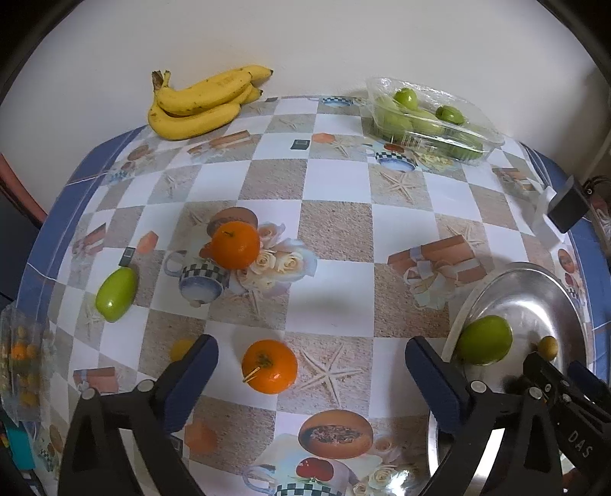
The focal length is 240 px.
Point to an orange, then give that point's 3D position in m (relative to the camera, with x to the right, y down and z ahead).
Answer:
[269, 366], at (-0.023, 0.058, 0.129)

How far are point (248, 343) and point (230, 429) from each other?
7.0 cm

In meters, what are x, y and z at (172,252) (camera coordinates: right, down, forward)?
(-0.135, -0.016, 0.203)

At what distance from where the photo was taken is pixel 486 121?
218 millimetres

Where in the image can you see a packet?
(21, 359)

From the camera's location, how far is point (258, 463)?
124mm

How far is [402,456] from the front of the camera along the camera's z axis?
12.1 cm

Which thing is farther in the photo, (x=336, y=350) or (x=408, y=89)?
(x=408, y=89)

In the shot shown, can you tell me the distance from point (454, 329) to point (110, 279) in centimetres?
28.4

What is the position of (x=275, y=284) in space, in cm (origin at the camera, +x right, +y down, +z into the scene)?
(-2.7, 1.2, 18.5)

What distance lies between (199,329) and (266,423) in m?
0.090

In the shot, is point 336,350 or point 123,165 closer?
point 336,350

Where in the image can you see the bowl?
(535, 279)

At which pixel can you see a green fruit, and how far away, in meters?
(115, 293), 0.159 meters

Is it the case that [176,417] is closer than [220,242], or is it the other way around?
[176,417]

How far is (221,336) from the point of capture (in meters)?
0.169

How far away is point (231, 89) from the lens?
0.831 feet

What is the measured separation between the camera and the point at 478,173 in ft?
0.768

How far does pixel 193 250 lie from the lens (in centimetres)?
20.2

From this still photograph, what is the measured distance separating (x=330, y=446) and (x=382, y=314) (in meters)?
0.107

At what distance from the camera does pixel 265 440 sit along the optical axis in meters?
0.133
